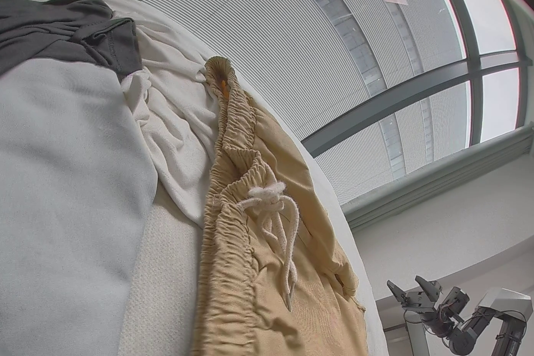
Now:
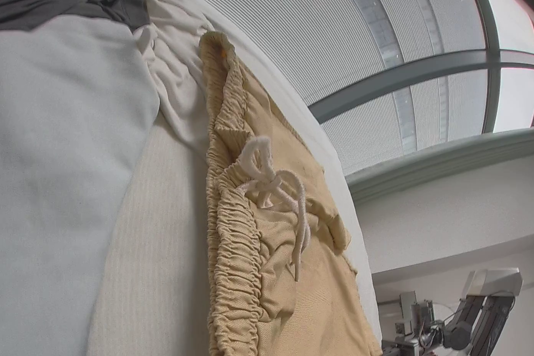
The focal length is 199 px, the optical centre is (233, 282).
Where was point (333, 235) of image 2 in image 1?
[342, 282]
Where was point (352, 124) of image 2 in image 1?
[343, 156]
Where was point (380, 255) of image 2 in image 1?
[380, 282]
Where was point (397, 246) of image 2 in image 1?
[397, 271]
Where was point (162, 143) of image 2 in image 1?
[164, 230]
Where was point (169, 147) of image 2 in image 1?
[174, 234]
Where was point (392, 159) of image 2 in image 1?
[384, 185]
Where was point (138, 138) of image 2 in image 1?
[133, 233]
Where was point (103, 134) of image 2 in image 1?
[86, 239]
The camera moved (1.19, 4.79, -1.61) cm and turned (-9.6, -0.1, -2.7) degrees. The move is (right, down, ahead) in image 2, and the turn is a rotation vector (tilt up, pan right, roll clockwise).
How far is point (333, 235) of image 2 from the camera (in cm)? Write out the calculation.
In image 1: (342, 282)
Lens distortion: too large to triangulate
Depth by eye ~ 32.7 cm
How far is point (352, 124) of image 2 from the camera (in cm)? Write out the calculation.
In image 1: (343, 156)
Lens distortion: too large to triangulate
Depth by eye ~ 106.9 cm
